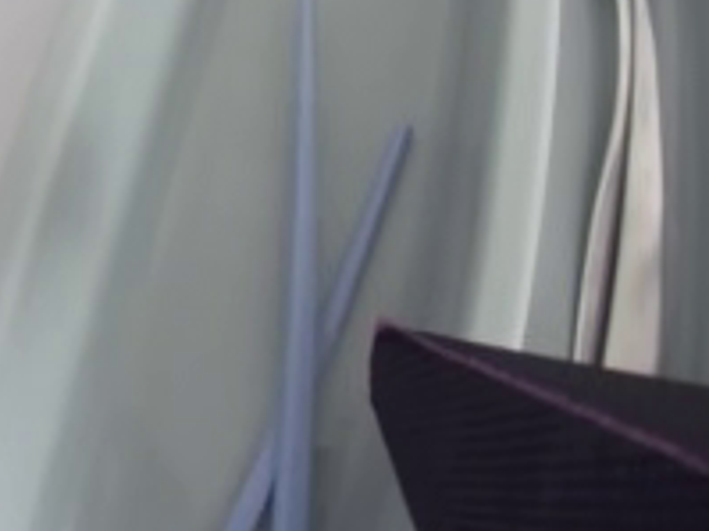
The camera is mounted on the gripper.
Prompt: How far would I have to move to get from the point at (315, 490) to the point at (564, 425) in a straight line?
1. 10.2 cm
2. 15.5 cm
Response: 1

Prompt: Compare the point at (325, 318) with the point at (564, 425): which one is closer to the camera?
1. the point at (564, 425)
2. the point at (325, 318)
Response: 1

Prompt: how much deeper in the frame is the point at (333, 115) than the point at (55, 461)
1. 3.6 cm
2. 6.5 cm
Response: 1

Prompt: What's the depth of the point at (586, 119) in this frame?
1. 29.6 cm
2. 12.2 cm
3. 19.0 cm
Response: 3

